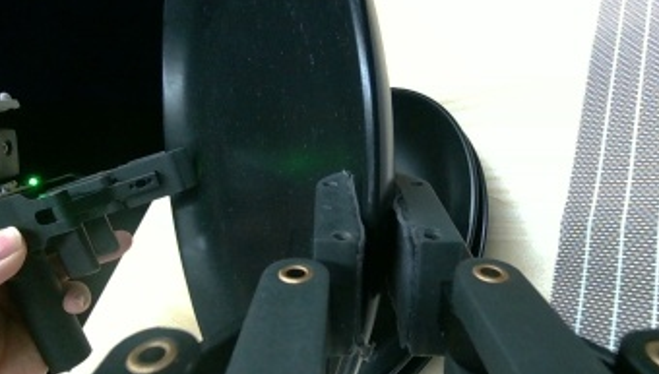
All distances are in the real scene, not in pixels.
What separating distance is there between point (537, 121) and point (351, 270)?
20.6 centimetres

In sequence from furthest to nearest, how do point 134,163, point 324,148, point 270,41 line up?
point 134,163
point 270,41
point 324,148

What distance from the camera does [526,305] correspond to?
6.1 cm

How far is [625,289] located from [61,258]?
282 mm

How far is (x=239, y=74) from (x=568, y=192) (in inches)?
6.77

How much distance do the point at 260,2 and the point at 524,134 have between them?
161 millimetres

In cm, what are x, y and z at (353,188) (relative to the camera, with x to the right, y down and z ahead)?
(0.6, 0.0, 9.6)

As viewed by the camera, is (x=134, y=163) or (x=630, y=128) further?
(x=134, y=163)

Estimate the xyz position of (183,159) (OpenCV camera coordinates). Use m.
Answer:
(-0.085, -0.016, 0.245)

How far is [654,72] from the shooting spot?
0.21 meters

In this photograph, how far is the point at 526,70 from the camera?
0.856ft

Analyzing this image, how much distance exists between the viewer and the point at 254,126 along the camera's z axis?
19.6 cm

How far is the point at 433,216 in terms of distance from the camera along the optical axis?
0.268 ft

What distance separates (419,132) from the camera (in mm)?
258

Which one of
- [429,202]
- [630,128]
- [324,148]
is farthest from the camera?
[630,128]

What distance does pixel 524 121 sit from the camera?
24.4cm

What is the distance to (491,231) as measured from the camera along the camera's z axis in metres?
0.23

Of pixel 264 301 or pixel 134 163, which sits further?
pixel 134 163

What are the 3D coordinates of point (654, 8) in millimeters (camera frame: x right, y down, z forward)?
(177, -97, 224)

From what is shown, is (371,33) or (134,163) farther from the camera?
(134,163)

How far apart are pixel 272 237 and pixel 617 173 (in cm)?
16.4

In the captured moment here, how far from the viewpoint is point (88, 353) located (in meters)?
0.26

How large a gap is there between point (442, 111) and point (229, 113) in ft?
0.39
